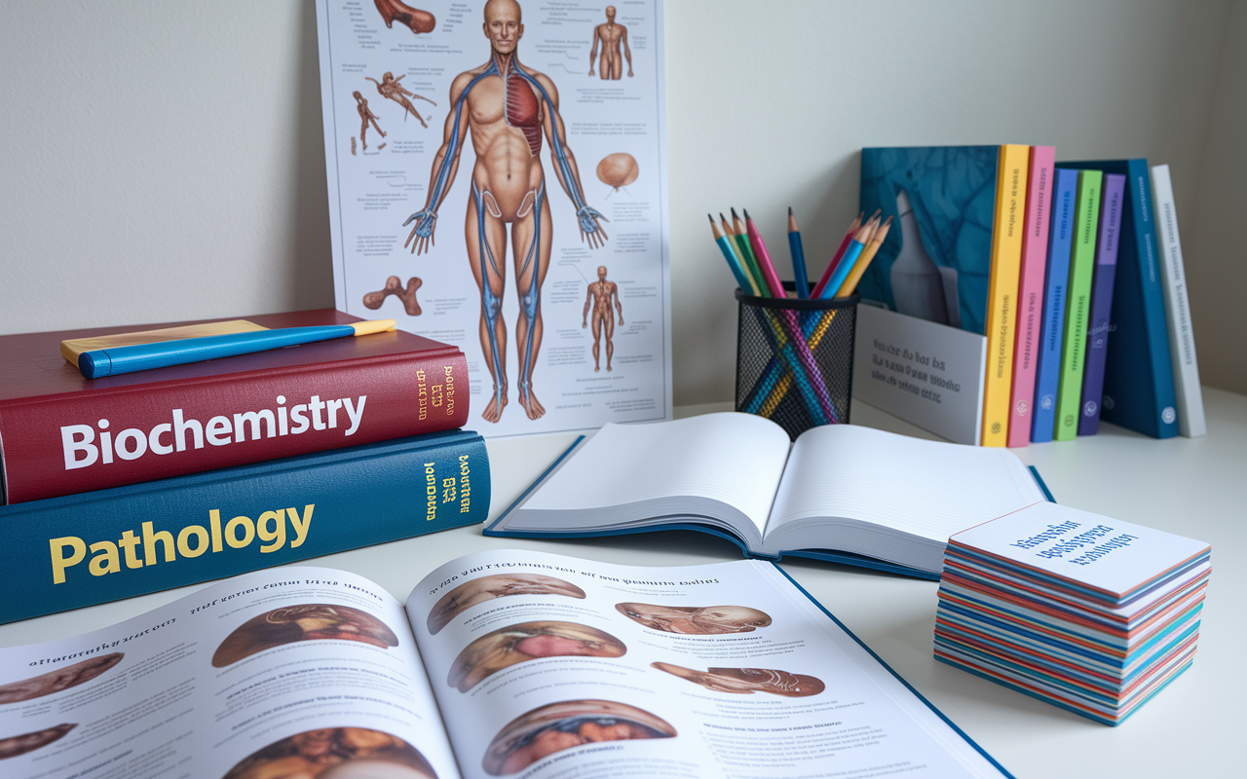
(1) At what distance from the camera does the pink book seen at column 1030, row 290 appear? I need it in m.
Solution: The distance between the lens and the pink book seen at column 1030, row 290 is 0.868 m.
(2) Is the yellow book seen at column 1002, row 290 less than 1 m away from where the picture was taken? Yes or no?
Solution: yes
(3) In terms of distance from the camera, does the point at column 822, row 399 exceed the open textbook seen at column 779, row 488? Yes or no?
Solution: yes
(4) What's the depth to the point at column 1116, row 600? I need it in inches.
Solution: Along the camera's viewing axis, the point at column 1116, row 600 is 19.7 in out.
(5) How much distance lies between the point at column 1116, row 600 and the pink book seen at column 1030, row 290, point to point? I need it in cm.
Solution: Going straight from the point at column 1116, row 600 to the pink book seen at column 1030, row 290 covers 41.8 cm.
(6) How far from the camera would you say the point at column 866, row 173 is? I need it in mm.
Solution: The point at column 866, row 173 sits 1009 mm from the camera.
